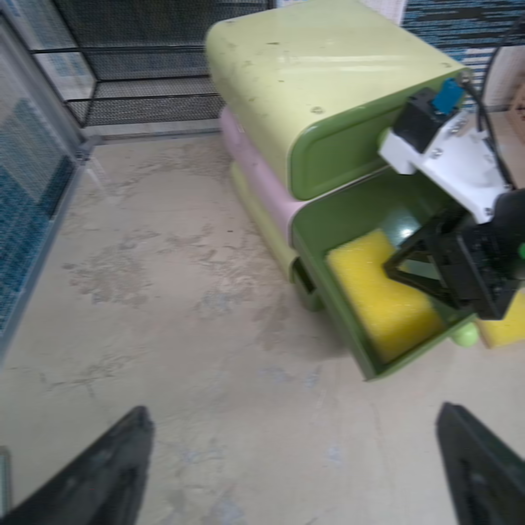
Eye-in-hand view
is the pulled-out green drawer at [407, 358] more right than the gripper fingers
Yes
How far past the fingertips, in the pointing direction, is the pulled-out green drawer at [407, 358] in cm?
11.1 centimeters
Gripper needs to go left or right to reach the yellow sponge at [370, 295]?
Right
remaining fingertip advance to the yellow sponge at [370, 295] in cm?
17.6 centimeters
